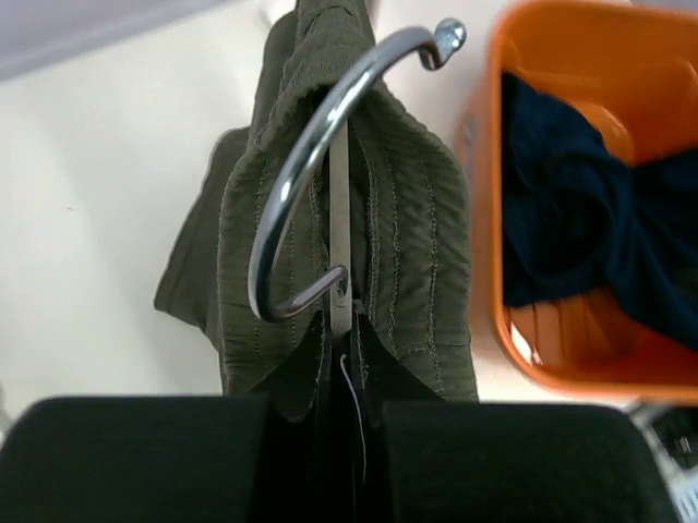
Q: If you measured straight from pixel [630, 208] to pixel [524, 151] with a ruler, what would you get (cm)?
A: Roughly 13.5cm in a straight line.
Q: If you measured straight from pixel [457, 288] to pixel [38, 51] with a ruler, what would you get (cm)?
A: Roughly 63.9cm in a straight line.
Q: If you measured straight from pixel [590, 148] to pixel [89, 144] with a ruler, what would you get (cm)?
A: Roughly 58.2cm in a straight line.
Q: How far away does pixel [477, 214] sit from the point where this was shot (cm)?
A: 42.0cm from the camera.
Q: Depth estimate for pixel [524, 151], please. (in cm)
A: Estimated at 47.3cm.
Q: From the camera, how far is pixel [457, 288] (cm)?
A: It's roughly 14.6cm from the lens.
